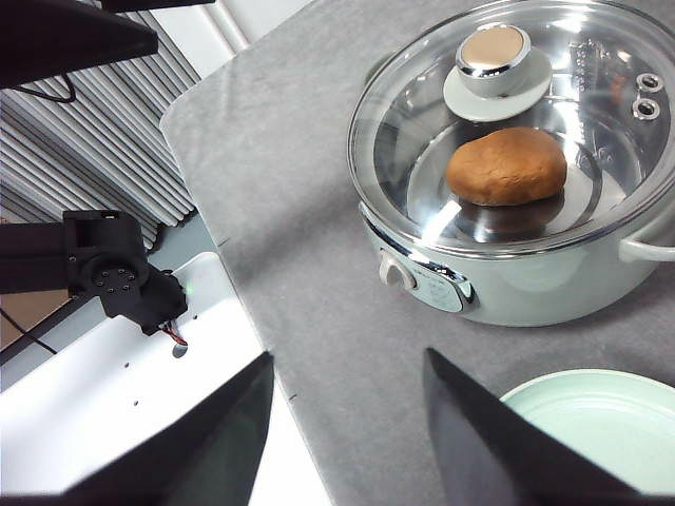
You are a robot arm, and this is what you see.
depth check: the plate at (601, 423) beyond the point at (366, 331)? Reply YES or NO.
NO.

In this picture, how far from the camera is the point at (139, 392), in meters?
0.510 meters.

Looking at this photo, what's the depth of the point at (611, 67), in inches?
14.0 inches.

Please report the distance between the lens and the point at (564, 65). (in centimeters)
38.4 centimeters.

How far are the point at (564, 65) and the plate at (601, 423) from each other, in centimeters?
27.6 centimeters.

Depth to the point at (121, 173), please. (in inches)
60.0 inches.

